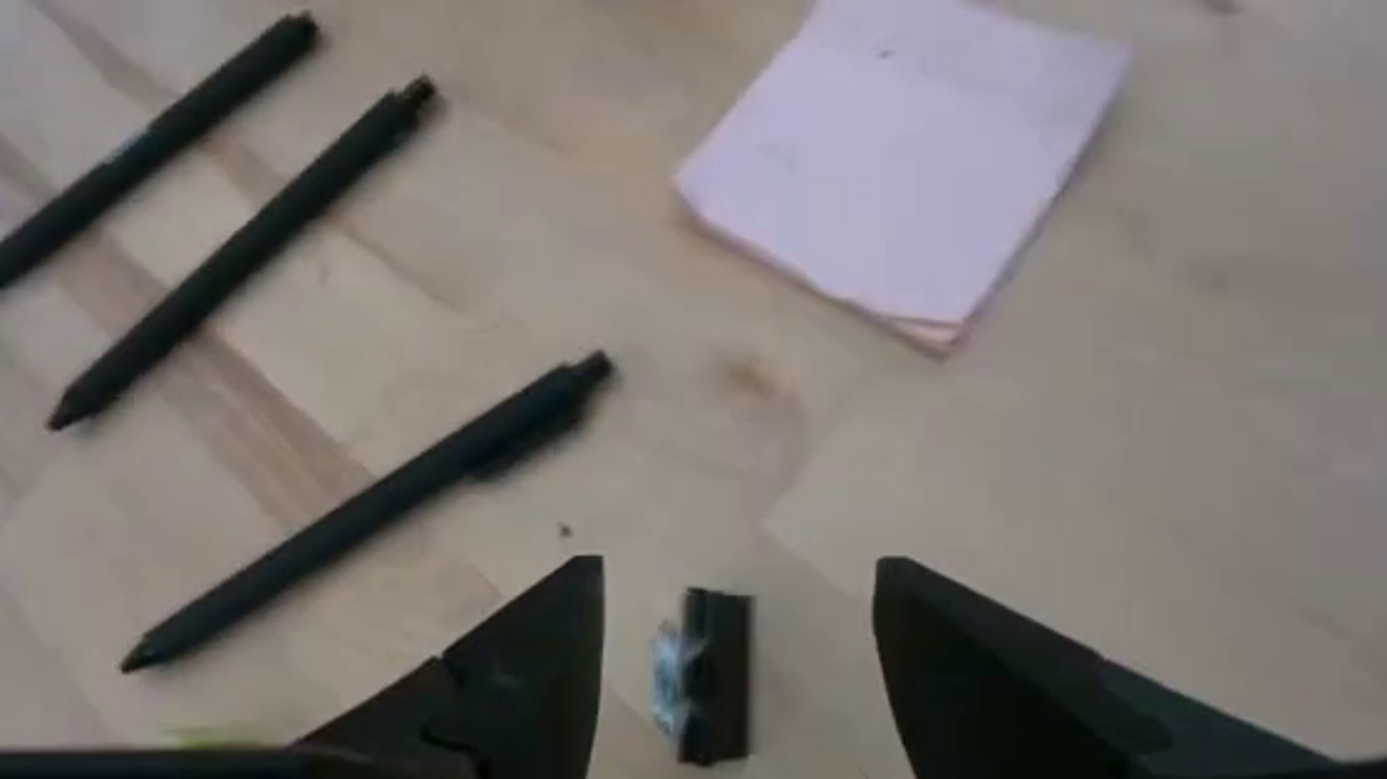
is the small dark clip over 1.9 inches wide No
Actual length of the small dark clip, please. About 1.4 inches
